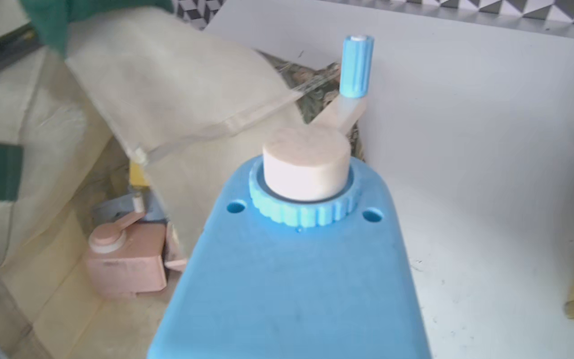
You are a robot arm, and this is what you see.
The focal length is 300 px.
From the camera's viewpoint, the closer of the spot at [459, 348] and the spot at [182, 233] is the spot at [182, 233].
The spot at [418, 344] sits 6 centimetres from the camera.
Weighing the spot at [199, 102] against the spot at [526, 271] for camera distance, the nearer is the spot at [199, 102].
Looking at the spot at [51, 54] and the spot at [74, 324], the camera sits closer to the spot at [51, 54].
